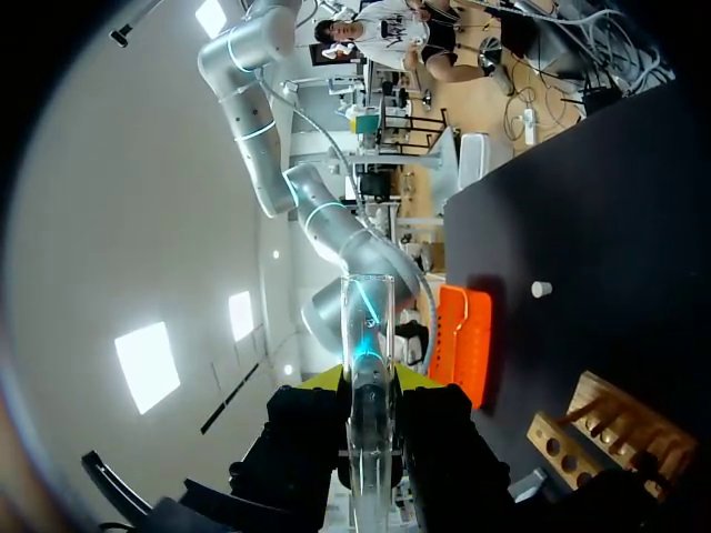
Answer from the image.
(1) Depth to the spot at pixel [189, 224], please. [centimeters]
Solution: 182.3
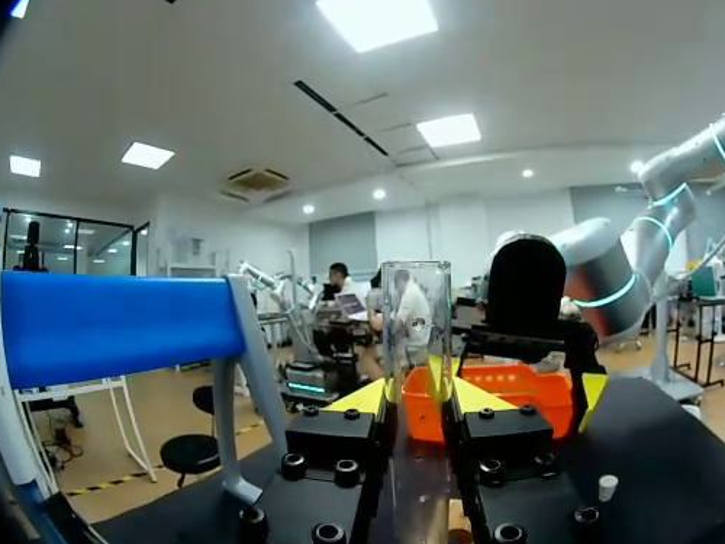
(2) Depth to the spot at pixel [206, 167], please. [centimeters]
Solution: 345.4
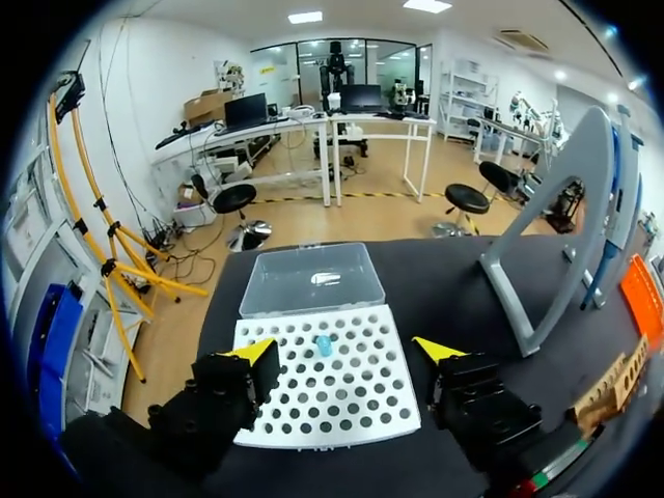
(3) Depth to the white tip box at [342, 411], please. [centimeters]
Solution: 11.9
